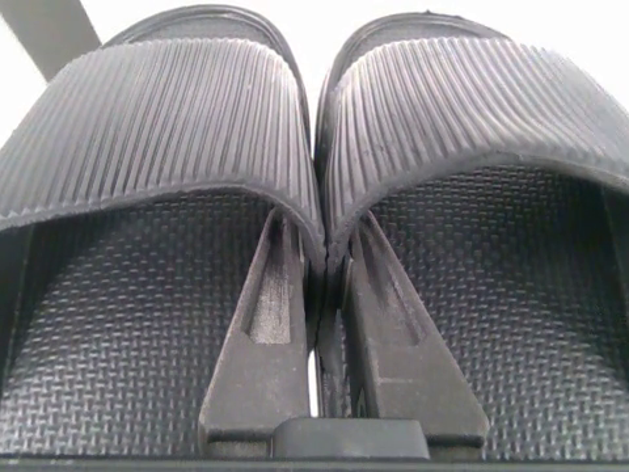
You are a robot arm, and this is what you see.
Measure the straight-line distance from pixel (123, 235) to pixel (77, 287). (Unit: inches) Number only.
0.7
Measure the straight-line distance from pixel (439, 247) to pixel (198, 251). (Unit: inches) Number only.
2.8
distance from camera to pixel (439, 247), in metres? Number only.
0.127
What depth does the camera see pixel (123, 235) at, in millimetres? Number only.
122
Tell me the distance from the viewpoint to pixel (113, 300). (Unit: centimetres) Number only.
11.6
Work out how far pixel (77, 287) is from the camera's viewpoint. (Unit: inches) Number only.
4.6
